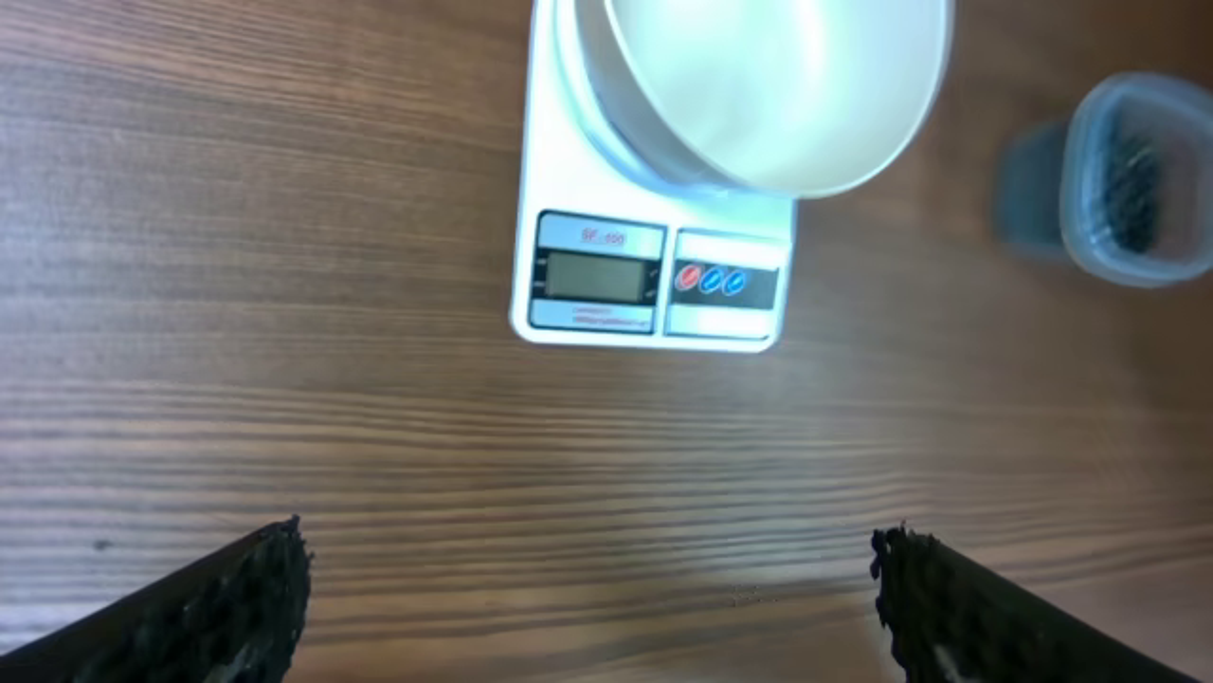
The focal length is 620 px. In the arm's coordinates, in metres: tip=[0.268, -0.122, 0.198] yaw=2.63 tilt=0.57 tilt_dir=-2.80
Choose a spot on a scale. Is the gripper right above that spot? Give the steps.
Scale: pixel (651, 255)
Going straight down, the gripper lands at: (430, 397)
Offset right in the picture ≈ 0.103 m
Offset up in the picture ≈ 0.070 m
Picture right, in the arm's axes = (cos(yaw), sin(yaw)) = (cos(2.63), sin(2.63)) = (-0.872, 0.490)
Picture up, in the arm's axes = (-sin(yaw), cos(yaw)) = (-0.490, -0.872)
Move = offset right × picture right + offset up × picture up = 0.103 × (-0.872, 0.490) + 0.070 × (-0.490, -0.872) = (-0.124, -0.011) m
New position = tip + move = (0.268, -0.122) + (-0.124, -0.011) = (0.144, -0.133) m
Distance to move = √((-0.124)² + (-0.011)²) = 0.124 m
Lined up (within 0.02 m)? 0.124 ≥ 0.02, so no
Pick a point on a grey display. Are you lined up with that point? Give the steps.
Grey display: pixel (592, 277)
Going straight down, the gripper lands at: (430, 397)
Offset right in the picture ≈ 0.073 m
Offset up in the picture ≈ 0.058 m
Picture right, in the arm's axes = (cos(yaw), sin(yaw)) = (cos(2.63), sin(2.63)) = (-0.872, 0.490)
Picture up, in the arm's axes = (-sin(yaw), cos(yaw)) = (-0.490, -0.872)
Move = offset right × picture right + offset up × picture up = 0.073 × (-0.872, 0.490) + 0.058 × (-0.490, -0.872) = (-0.092, -0.015) m
New position = tip + move = (0.268, -0.122) + (-0.092, -0.015) = (0.176, -0.137) m
Distance to move = √((-0.092)² + (-0.015)²) = 0.093 m
Lined up (within 0.02 m)? 0.093 ≥ 0.02, so no
